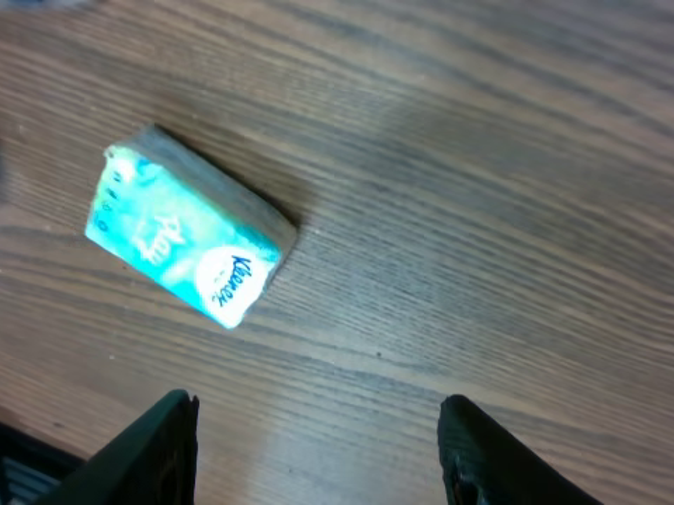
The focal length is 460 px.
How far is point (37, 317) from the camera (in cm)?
26.5
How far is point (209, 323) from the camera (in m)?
0.228
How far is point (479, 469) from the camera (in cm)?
7.2
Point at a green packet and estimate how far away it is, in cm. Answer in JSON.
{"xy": [186, 225], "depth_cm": 16.8}
